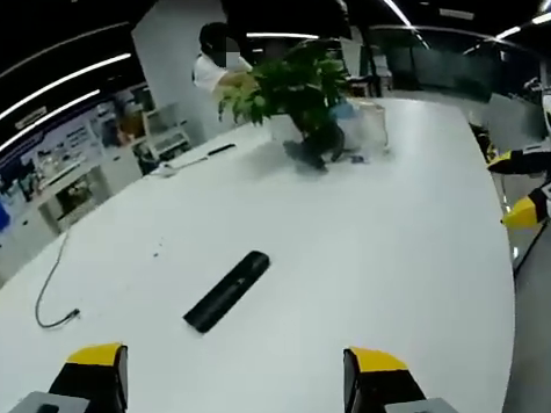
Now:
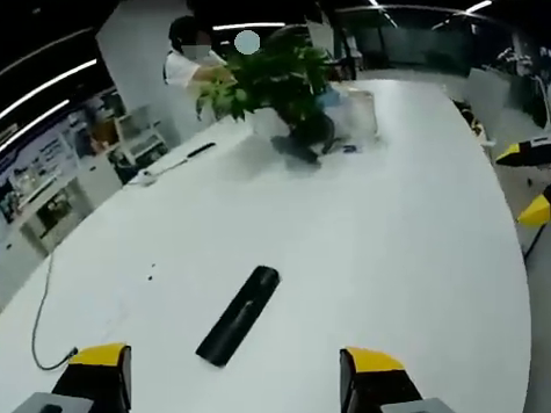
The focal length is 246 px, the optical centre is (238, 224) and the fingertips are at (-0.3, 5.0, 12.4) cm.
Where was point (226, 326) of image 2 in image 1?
[215, 299]
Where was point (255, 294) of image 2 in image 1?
[246, 274]
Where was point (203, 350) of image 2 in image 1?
[190, 318]
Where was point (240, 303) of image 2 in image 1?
[231, 280]
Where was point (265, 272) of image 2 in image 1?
[257, 257]
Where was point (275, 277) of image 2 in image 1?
[266, 262]
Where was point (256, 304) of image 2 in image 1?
[245, 282]
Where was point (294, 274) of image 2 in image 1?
[288, 265]
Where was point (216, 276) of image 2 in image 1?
[214, 258]
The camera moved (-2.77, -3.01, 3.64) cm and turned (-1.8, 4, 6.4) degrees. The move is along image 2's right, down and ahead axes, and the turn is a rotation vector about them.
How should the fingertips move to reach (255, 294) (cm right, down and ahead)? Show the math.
Match in image 1: (246, 274)
Lens distortion: small
Corrected for the turn = (246, 274) rotated by (1.8, -4, -6.4) degrees = (234, 266)
Parallax in y = 266 - 294 = -28 px
Pixels from centre = 266 - 224 = 42 px
Depth = (focal length × move down - pixels from centre × move ahead) / parallax = (246 × (-3.01) - 42 × 3.64) / (-28) = (-740.46 - 152.88) / (-28) = -893.34 / (-28) = 31.9 cm
Right of the camera ≈ 2.3 cm
Down from the camera ≈ 9.3 cm
From the fingertips = (right, down, depth) - fingertips = (2.3, 9.3, 31.9) - (-0.3, 5.0, 12.4) = (2.6, 4.3, 19.5) cm
Would closing now pinch that exact spot? no
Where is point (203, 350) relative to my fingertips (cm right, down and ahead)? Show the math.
Match in image 1: (190, 318)
Lens distortion: too large to triangulate
Depth ≈ 27.0 cm
Right of the camera ≈ -4.3 cm
Down from the camera ≈ 15.4 cm
From the fingertips = (right, down, depth) - fingertips = (-4.3, 15.4, 27.0) - (-0.3, 5.0, 12.4) = (-4.0, 10.4, 14.6) cm
Would closing now pinch that exact spot? no
